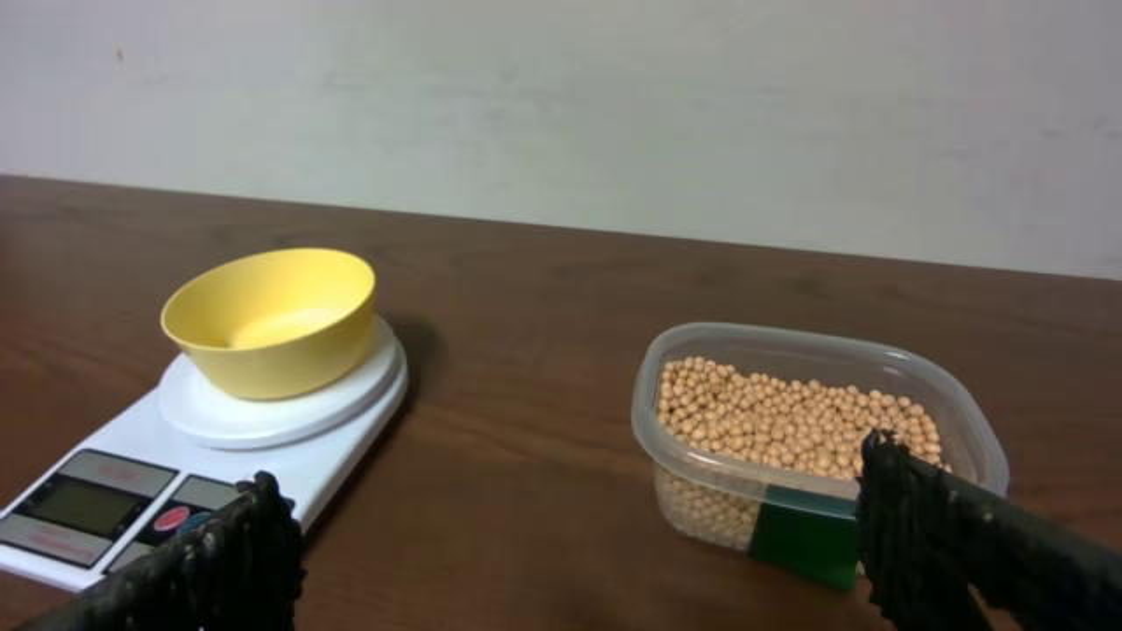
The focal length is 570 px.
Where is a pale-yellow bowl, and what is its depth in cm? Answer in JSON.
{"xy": [267, 321], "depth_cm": 38.3}
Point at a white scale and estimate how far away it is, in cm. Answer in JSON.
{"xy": [142, 481], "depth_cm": 29.7}
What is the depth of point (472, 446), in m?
0.349
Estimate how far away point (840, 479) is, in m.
0.236
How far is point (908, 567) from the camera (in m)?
0.081
